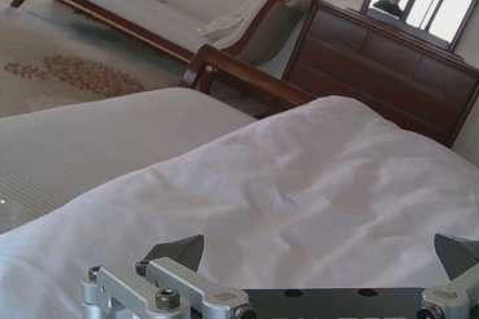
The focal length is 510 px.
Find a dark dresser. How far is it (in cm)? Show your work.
Position in the image: (349, 54)
Edges: (299, 39), (471, 107)
Size in the image = sqrt((471 - 299)^2 + (107 - 39)^2) = 185 px
Actual size: about 110.4 cm
Depth = focal length * actual size / size in the image = 510 * 110.4 / 185 = 304.3 cm
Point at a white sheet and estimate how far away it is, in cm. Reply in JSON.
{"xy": [321, 196], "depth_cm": 77.8}
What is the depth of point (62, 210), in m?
0.451
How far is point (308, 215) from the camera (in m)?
0.701
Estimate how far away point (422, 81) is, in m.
2.989
